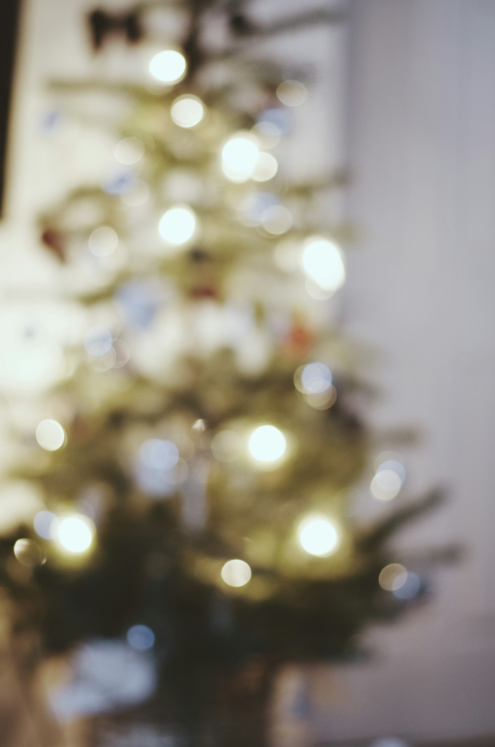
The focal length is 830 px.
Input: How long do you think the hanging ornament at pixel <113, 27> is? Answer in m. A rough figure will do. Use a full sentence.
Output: In real life, the hanging ornament at pixel <113, 27> is about 0.09 metres long.
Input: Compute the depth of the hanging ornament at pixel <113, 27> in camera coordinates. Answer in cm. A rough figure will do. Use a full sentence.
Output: The range from the camera to the hanging ornament at pixel <113, 27> is 139 centimetres.
